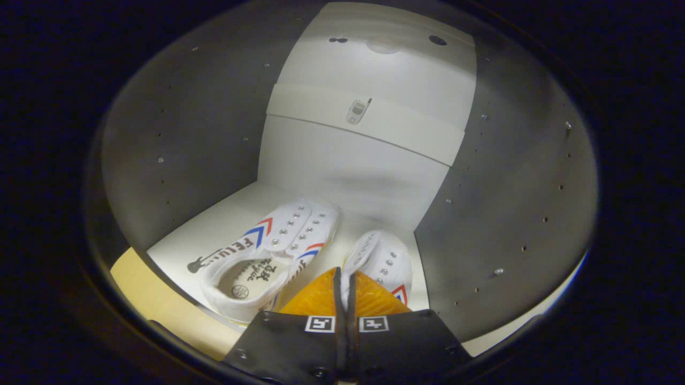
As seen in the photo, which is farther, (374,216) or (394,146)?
(374,216)

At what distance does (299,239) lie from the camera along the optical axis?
0.616 ft

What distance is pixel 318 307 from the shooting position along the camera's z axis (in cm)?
8.2

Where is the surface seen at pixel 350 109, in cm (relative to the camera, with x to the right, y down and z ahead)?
(0.5, -16.5, 24.6)

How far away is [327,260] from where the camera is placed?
203 millimetres

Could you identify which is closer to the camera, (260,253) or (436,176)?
(260,253)

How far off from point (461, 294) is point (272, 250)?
19.9 cm

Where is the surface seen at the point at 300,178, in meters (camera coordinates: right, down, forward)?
(-0.089, -0.045, 0.322)

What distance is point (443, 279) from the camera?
0.16 meters

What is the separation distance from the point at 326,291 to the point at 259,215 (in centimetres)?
19.6

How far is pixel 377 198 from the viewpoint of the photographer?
0.31 meters

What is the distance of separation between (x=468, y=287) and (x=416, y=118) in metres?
0.27

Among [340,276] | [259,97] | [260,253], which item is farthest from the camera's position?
[259,97]

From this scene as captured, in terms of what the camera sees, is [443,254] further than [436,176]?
No

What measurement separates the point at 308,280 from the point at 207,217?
182 mm

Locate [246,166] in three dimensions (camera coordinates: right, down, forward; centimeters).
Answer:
(-19.2, -7.3, 28.9)

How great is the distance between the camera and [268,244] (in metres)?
0.17

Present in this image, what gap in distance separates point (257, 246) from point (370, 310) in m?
0.14

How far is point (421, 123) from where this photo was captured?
23.3 centimetres

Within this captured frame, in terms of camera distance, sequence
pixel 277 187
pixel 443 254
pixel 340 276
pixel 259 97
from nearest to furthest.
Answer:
pixel 340 276, pixel 443 254, pixel 259 97, pixel 277 187

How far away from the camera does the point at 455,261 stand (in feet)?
0.52

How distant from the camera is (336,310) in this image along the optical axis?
0.08m

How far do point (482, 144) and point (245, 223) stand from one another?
348 millimetres
